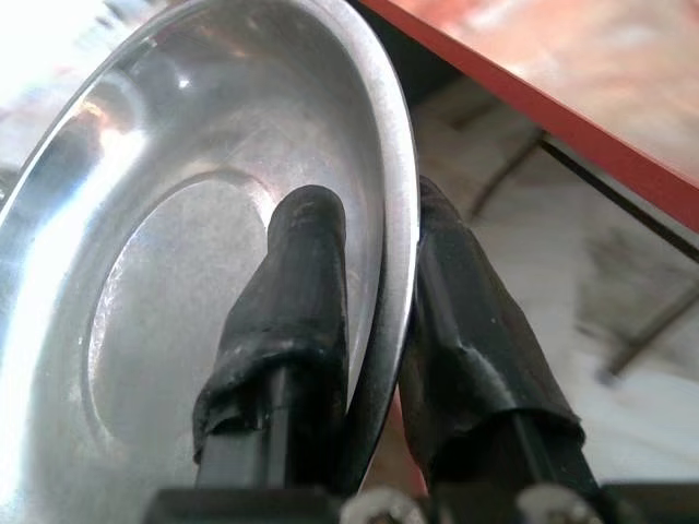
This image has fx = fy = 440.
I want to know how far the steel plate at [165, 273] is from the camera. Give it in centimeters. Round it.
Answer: 15 centimeters
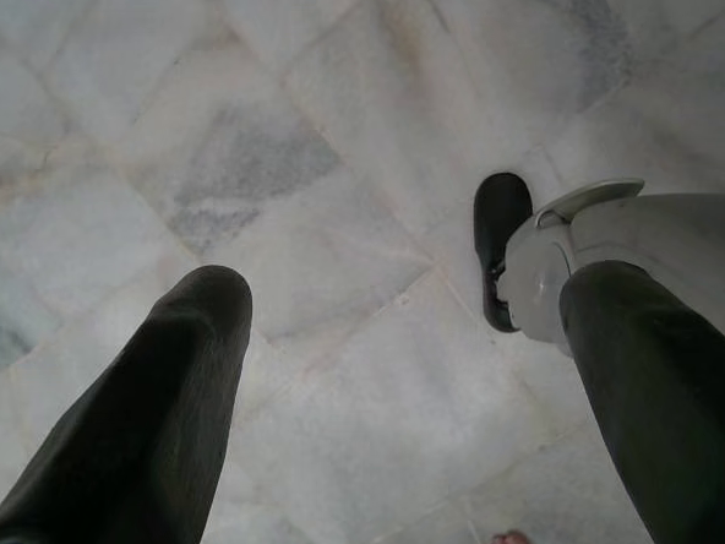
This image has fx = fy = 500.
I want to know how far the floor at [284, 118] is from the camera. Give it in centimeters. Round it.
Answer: 62 centimeters
